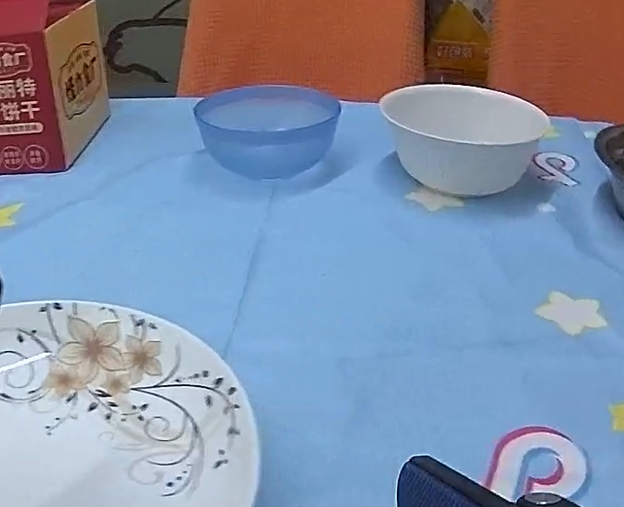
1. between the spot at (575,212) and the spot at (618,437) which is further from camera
the spot at (575,212)
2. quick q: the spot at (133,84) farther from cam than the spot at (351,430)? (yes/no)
yes
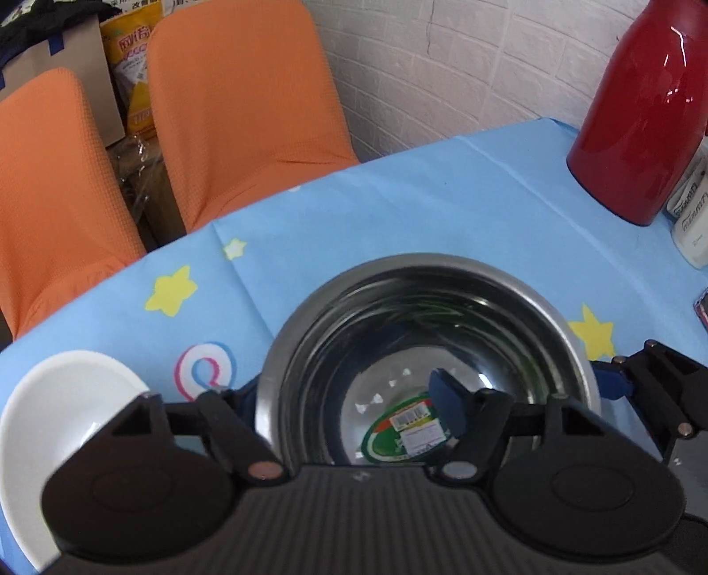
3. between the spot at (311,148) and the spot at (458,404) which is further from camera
the spot at (311,148)
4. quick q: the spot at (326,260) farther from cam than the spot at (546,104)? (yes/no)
no
